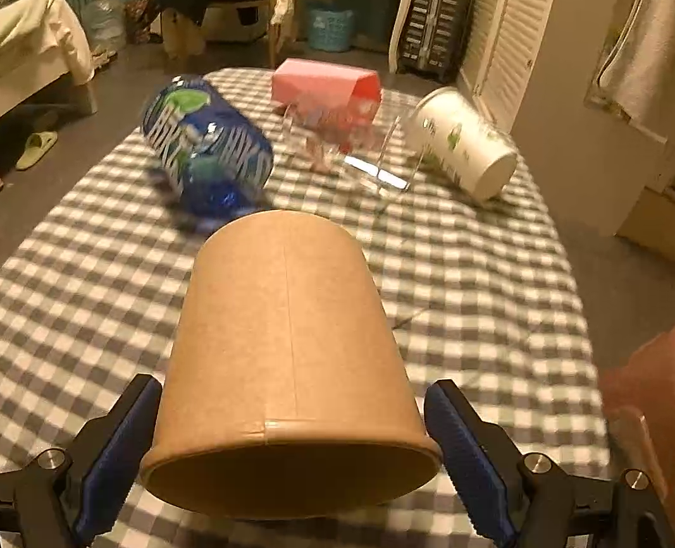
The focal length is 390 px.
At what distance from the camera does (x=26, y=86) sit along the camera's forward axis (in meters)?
0.94

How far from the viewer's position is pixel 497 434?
8.3 centimetres

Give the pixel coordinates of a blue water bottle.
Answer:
(207,149)

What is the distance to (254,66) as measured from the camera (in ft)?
6.04

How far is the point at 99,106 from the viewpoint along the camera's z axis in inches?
55.96

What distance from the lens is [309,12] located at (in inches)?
81.73

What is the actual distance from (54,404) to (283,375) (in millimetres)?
142

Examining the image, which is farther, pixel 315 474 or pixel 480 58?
pixel 480 58

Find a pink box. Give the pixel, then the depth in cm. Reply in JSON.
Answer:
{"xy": [328, 83], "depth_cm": 32.3}

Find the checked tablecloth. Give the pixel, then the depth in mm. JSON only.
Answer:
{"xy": [74, 294], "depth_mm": 189}

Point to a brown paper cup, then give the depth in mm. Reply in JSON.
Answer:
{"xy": [290, 358], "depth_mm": 89}

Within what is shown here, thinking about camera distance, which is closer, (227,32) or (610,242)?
(610,242)

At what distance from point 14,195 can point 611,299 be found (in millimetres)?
2005

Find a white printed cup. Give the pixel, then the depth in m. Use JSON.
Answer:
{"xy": [460, 143], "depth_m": 0.287}

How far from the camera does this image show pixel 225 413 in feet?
0.25

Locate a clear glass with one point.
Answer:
[359, 143]

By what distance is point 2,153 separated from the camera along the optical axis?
1109mm

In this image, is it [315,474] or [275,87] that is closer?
[315,474]

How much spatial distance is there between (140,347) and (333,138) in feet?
0.80

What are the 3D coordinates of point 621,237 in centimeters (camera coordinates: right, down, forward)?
(119.3, -14.9, 130.7)

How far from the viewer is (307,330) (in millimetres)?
96

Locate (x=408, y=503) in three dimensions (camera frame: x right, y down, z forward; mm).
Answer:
(33, 98, 145)

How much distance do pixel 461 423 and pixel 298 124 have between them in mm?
303
